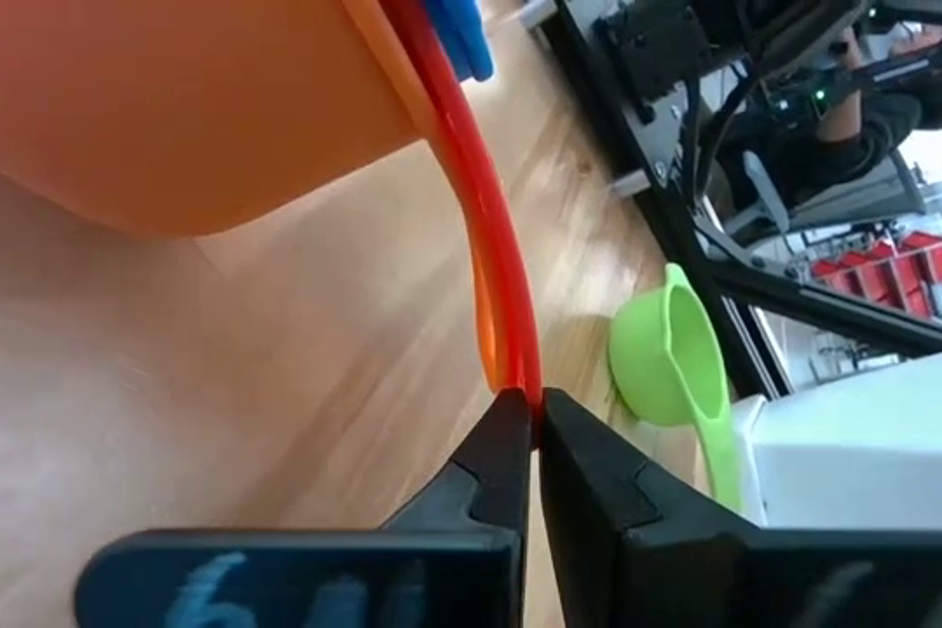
Estimate depth: the green cup.
a: 232 mm
b: 342 mm
c: 106 mm
d: 157 mm

a

What's the horizontal offset of the green cup from the tool tip in this view?
a: left by 63 mm
b: right by 63 mm

b

